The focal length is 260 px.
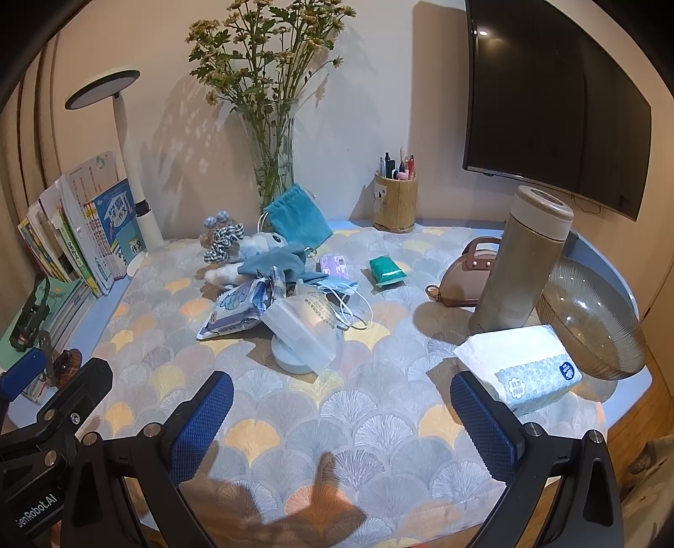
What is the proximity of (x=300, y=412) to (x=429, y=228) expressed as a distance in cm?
46.0

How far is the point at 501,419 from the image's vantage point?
66 mm

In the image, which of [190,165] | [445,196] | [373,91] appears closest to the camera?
[373,91]

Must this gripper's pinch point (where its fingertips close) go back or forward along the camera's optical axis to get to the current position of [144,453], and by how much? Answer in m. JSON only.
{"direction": "back", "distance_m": 0.080}

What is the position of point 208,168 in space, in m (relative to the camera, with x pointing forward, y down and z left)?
(0.466, -0.286, 0.289)

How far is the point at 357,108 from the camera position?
420 mm

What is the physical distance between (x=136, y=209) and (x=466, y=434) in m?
0.707

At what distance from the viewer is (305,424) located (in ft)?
0.758

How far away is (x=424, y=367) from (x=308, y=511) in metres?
0.194

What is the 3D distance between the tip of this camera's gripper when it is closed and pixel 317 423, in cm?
13.5

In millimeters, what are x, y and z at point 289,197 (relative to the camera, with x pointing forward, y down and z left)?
(446, -185, 93)

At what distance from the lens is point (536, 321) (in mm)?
279

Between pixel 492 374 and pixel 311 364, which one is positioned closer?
pixel 492 374

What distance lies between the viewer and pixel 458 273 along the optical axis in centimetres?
31.9

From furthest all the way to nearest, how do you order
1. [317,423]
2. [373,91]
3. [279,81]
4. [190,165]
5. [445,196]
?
1. [445,196]
2. [190,165]
3. [373,91]
4. [279,81]
5. [317,423]

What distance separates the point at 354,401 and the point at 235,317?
16.2 centimetres

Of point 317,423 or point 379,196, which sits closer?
point 317,423

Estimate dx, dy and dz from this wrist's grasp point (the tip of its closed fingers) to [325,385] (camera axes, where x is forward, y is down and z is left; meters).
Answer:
(0.135, 0.056, 0.016)

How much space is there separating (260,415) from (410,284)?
0.279 m

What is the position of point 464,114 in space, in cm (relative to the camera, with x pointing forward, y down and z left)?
(41.9, -40.7, -27.8)

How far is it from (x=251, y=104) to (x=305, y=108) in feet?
0.391

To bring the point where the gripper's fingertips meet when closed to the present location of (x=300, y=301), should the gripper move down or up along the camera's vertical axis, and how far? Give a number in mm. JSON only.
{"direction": "up", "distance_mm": 34}

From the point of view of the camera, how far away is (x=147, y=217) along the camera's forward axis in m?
0.445

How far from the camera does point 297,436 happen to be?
0.220 m

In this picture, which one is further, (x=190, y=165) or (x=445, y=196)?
(x=445, y=196)

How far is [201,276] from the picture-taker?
1.390 feet

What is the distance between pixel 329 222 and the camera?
22.77 inches
